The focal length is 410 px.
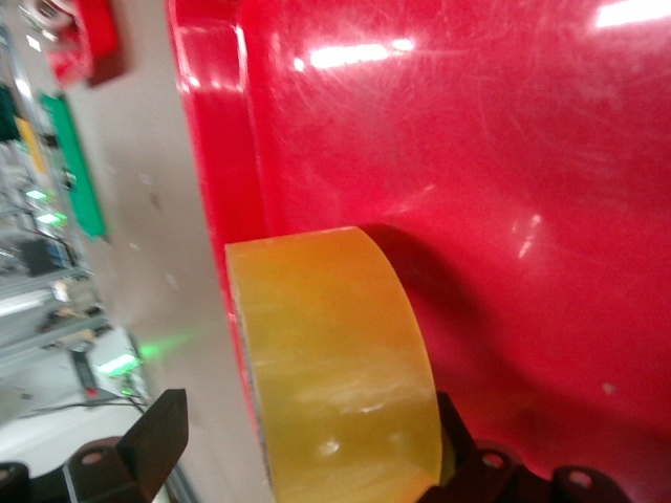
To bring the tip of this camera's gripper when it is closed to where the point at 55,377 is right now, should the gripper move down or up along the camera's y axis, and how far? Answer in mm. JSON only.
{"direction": "down", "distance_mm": 253}

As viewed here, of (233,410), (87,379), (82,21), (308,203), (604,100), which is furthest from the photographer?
(87,379)

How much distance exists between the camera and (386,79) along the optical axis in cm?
14.0

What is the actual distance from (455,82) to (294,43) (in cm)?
8.7

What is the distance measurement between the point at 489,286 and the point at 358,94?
8.5 centimetres

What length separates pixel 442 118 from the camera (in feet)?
0.415

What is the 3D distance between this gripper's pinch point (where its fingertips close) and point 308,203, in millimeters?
93

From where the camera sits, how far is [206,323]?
0.440 m

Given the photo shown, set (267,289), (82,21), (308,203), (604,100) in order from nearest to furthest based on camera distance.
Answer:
(604,100)
(267,289)
(308,203)
(82,21)

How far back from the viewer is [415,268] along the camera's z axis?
156 millimetres

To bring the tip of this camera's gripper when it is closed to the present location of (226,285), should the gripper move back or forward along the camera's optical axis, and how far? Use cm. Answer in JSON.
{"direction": "forward", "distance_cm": 8.5}

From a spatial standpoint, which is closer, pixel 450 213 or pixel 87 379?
pixel 450 213

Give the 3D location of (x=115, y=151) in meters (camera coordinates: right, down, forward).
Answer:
(-0.308, -0.141, 0.557)

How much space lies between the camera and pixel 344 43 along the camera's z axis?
5.93 inches

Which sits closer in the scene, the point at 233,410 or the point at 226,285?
the point at 226,285

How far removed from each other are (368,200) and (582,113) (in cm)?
8.5

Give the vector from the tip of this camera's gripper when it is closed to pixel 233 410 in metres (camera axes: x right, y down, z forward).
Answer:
(-0.108, 0.119, 0.296)

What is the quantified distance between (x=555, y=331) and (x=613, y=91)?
0.065 metres

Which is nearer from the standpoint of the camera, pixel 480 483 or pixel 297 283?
pixel 480 483

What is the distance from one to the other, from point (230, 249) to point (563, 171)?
10.3 cm

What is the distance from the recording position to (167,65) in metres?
0.309

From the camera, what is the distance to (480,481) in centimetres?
9.7

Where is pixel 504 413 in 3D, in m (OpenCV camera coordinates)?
(0.058, 0.056, 0.141)

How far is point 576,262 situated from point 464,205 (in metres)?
0.037

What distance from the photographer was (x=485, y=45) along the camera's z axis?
109 mm

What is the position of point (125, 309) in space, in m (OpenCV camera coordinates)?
(-0.552, 0.147, 1.047)

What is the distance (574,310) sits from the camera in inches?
4.37
